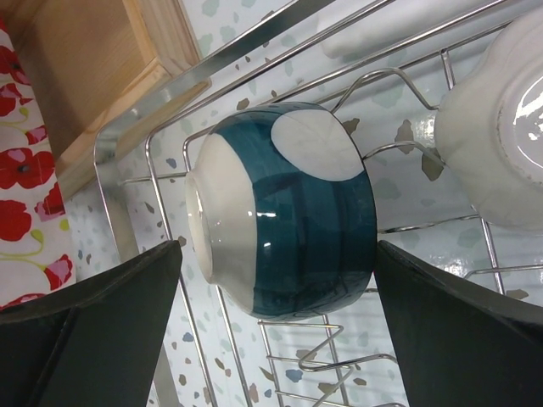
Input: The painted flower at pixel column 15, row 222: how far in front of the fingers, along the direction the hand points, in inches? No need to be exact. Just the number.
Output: 3
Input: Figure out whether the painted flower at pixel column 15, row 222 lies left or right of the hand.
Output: left
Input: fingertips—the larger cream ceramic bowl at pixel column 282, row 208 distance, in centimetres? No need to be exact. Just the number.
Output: 3
